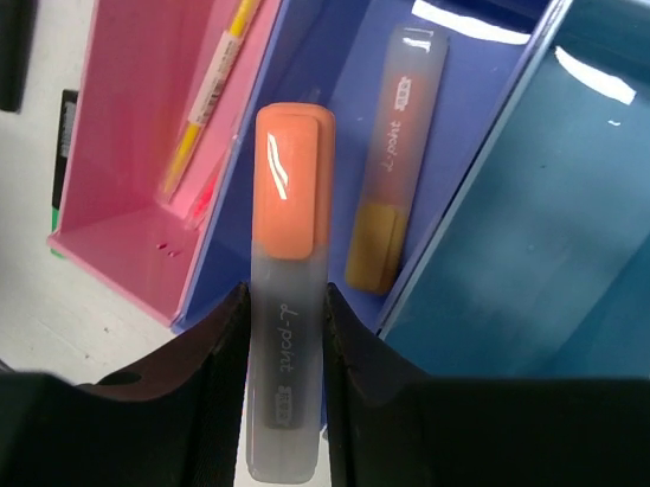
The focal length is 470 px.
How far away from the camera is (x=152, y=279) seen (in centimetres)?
20.7

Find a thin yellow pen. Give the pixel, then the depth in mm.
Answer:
[219,79], 226 mm

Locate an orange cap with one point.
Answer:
(288, 199)

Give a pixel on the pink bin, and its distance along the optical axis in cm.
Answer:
(124, 175), 22.6 cm

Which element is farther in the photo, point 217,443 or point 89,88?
point 89,88

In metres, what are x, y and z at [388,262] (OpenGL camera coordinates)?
(0.029, -0.009, -0.211)

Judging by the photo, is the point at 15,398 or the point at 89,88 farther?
the point at 89,88

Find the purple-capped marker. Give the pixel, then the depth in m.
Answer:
[7, 21], 0.261 m

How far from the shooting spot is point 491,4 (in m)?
0.18

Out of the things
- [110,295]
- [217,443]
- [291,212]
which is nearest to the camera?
[217,443]

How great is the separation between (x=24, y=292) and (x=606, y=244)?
1.229ft

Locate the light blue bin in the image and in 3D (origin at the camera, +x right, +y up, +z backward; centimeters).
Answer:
(592, 211), at (10.7, 1.3, -18.8)

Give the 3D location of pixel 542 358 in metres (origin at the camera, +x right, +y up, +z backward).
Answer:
(0.098, -0.051, -0.210)

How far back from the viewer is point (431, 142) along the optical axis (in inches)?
7.97

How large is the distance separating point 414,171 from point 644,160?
0.279 feet

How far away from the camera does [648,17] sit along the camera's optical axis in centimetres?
11.7

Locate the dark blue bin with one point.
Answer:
[482,126]

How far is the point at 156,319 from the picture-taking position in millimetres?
191

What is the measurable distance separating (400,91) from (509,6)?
0.05m

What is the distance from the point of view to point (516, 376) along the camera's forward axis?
21.7 centimetres

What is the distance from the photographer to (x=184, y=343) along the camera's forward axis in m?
0.09

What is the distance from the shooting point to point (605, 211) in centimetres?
18.6

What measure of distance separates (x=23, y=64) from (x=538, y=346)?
1.090 ft
